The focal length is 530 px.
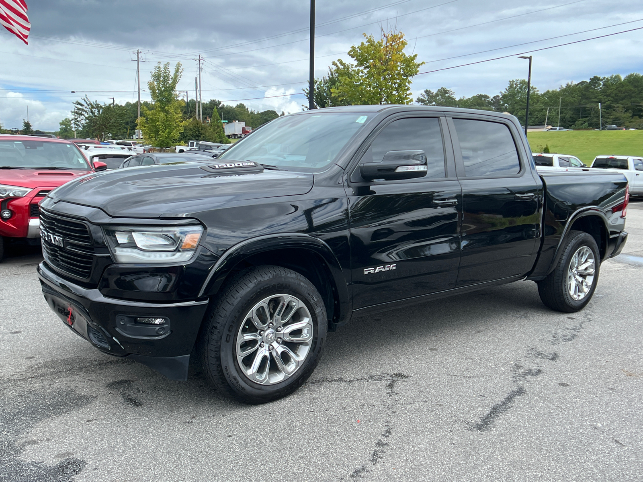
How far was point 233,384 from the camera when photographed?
303 centimetres

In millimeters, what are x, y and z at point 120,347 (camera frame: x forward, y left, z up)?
(2875, 1092, -577)

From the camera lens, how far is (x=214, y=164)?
3.66m

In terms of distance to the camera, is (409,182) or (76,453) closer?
(76,453)

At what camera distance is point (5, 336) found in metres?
4.26

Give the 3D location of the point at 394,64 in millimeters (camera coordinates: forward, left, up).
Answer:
(19484, -2684, 6513)

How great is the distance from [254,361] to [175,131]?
34.9 m

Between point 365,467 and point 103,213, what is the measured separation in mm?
1897

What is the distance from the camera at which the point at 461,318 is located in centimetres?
506

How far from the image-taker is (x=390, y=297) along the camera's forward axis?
12.2ft

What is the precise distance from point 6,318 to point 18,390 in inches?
66.9

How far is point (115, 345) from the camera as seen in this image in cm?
288

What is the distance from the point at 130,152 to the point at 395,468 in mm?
14684

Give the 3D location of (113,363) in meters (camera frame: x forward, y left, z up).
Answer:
(3.78, 1.48, -0.87)

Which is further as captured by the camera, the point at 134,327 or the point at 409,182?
the point at 409,182

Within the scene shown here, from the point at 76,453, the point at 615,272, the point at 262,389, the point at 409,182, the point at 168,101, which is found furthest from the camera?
the point at 168,101

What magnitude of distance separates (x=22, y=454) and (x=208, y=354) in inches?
39.4

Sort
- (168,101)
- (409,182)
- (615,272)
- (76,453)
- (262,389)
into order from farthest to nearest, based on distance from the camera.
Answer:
(168,101), (615,272), (409,182), (262,389), (76,453)

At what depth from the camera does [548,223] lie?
471 cm

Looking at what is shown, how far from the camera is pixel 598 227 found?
17.9 feet

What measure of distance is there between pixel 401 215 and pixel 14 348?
10.1 ft

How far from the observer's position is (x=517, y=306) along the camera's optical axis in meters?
5.54
